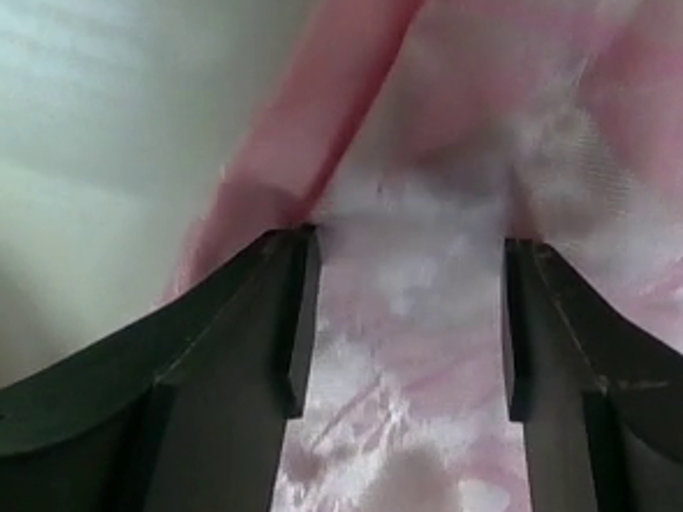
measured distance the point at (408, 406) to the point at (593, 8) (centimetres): 8.5
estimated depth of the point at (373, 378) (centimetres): 16.9
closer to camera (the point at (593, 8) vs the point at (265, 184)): point at (593, 8)
